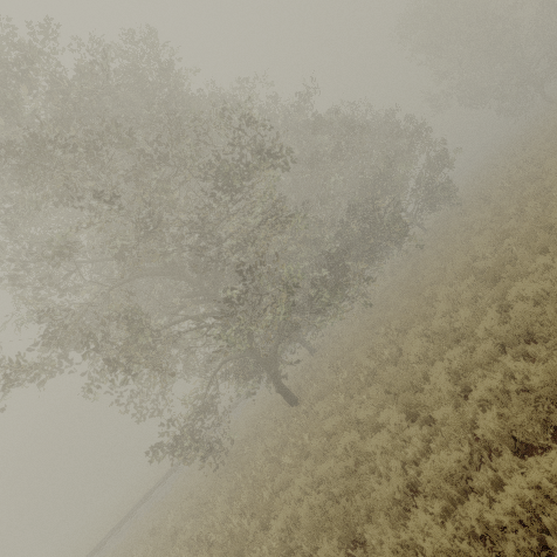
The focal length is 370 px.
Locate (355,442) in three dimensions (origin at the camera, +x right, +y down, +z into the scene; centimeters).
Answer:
(181, 380, 904)

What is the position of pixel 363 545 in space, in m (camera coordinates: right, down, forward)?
(1.45, 4.48, 6.67)

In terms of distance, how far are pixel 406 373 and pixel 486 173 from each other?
27.3m

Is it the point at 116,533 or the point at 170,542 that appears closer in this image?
the point at 170,542

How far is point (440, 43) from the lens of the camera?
34.4m

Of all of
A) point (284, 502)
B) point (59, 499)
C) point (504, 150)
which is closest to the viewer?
point (284, 502)

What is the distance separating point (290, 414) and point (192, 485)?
826 cm

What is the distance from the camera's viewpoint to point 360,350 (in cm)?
1482

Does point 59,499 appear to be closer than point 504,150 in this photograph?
No

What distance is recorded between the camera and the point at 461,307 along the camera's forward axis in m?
10.7

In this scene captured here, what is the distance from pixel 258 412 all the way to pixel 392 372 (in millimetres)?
13313

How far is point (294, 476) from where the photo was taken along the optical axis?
10594 millimetres

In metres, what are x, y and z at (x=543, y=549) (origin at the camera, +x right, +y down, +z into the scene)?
(2.92, 2.95, 4.26)

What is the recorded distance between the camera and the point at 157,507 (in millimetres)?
22441

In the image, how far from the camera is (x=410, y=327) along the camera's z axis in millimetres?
13278

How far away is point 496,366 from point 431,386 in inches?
58.8

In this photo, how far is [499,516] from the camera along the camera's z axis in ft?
14.3

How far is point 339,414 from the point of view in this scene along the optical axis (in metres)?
12.0

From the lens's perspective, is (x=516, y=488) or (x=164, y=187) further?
(x=164, y=187)

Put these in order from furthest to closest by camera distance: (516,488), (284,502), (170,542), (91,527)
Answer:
(91,527), (170,542), (284,502), (516,488)
